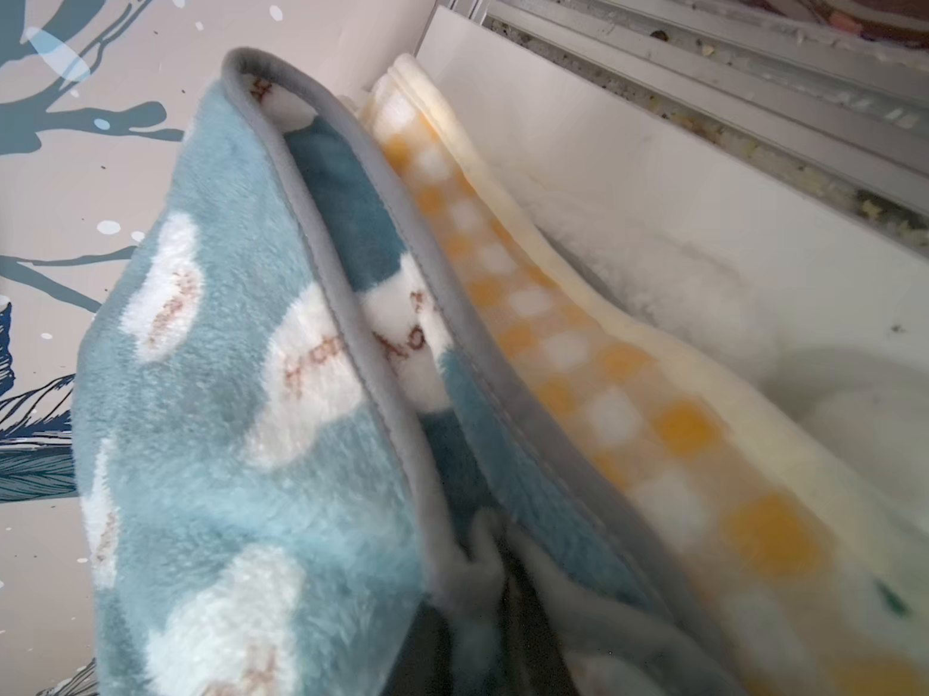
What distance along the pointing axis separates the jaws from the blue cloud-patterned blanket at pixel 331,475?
19mm
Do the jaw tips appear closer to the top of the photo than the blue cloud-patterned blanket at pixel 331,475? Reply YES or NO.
NO
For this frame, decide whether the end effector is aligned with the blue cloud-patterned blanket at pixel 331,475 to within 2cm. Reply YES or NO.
NO
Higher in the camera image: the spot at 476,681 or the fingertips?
the fingertips
